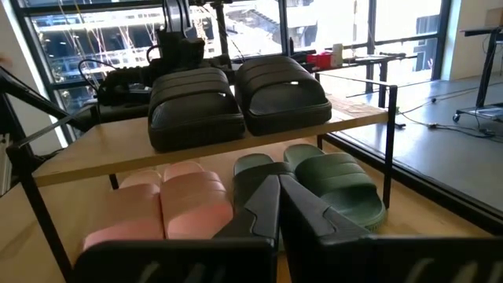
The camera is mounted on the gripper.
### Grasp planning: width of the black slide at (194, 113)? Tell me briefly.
Somewhere near 0.091 m.

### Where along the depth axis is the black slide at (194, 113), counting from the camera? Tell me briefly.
I'd say 0.261 m.

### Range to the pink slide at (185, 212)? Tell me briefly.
About 0.314 m.

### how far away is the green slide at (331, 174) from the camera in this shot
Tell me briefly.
Depth: 0.364 m.

